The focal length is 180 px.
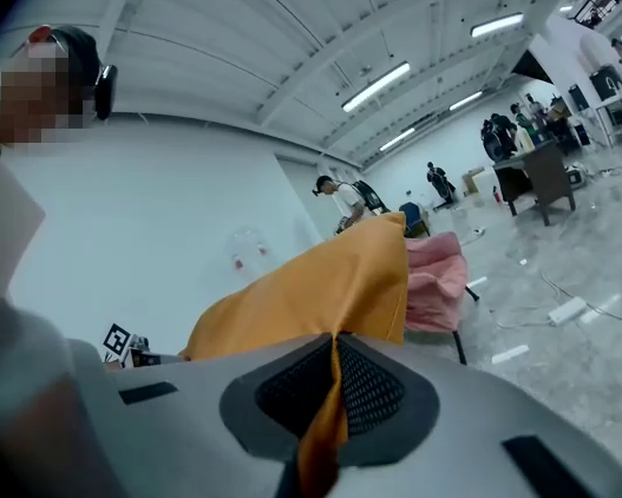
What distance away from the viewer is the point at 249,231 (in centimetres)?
128.5

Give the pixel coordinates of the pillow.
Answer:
(321, 434)

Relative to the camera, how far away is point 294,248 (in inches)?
75.92

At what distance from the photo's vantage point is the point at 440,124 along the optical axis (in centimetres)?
363.9

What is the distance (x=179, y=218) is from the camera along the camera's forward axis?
1.196 m

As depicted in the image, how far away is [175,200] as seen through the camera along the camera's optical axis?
121.3 centimetres

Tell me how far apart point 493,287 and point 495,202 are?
9.256 ft

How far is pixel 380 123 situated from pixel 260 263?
441.8 cm

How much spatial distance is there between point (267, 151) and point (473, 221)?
3436 millimetres

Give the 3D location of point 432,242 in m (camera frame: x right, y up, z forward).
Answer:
(0.788, 0.041, 1.000)

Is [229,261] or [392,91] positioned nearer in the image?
[229,261]

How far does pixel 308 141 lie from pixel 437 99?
369.7 centimetres

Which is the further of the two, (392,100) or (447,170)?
(447,170)

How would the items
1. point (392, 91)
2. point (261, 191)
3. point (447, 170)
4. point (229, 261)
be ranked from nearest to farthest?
point (229, 261) < point (261, 191) < point (392, 91) < point (447, 170)

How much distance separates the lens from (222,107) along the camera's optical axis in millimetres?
1687

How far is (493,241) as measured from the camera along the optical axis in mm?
1364

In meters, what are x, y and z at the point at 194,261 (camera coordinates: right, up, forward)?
(-0.813, -0.086, 1.163)

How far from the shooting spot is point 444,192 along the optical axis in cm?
413.3
